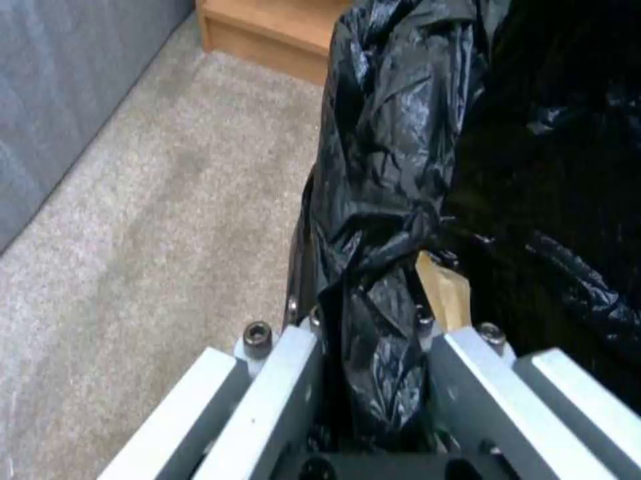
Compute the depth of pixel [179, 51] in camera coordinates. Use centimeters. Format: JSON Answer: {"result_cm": 61.1}
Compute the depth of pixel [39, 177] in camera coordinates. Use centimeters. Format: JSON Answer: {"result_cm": 42.5}
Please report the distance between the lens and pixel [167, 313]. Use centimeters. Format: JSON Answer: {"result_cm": 39.2}
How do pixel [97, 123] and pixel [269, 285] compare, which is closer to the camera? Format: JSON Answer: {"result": "pixel [269, 285]"}
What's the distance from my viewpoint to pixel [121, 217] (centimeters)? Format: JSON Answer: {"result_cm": 44.6}
